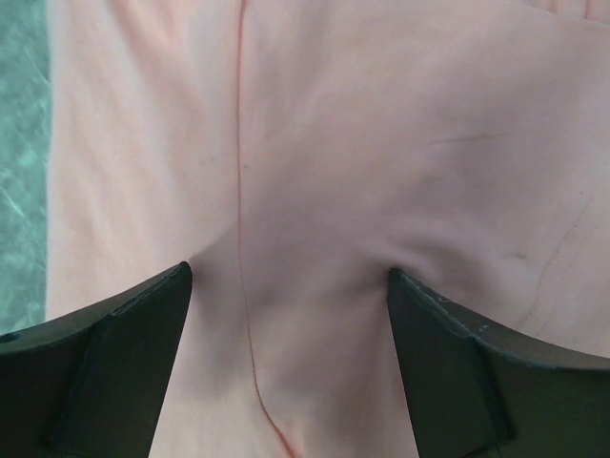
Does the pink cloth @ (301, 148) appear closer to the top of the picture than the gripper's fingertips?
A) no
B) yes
B

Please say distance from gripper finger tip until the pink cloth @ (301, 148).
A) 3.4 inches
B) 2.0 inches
B

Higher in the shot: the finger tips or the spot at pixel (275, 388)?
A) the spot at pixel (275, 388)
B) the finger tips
B

